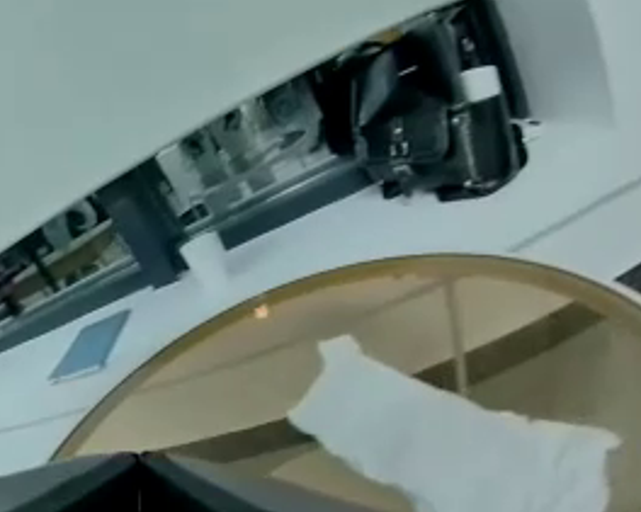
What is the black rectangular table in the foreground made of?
The table is round, not a black rectangle
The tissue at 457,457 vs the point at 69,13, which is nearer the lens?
The tissue at 457,457.
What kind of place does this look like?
It looks like an indoor room with a pale floor and a window or glass panel.
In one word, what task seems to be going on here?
Cleaning
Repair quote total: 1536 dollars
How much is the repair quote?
1536 dollars
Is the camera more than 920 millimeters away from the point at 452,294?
No.
